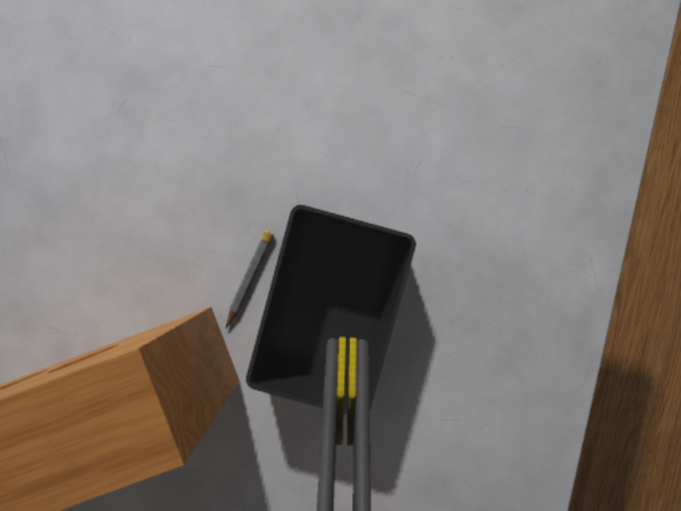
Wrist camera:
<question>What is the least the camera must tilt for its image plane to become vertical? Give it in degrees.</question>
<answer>88</answer>
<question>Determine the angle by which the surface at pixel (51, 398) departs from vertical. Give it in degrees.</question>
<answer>90</answer>
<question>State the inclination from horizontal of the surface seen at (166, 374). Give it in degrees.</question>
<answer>90</answer>
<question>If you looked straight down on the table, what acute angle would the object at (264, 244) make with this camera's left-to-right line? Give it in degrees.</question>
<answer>65</answer>
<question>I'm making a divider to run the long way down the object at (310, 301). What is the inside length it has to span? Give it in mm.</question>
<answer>131</answer>
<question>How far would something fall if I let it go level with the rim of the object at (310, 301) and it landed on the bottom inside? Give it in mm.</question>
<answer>68</answer>
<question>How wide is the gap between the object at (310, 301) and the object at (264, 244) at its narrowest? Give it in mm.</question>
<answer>14</answer>
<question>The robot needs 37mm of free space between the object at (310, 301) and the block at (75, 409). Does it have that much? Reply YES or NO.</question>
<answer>NO</answer>
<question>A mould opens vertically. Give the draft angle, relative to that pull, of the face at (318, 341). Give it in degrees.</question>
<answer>90</answer>
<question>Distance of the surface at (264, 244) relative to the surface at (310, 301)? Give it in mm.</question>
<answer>62</answer>
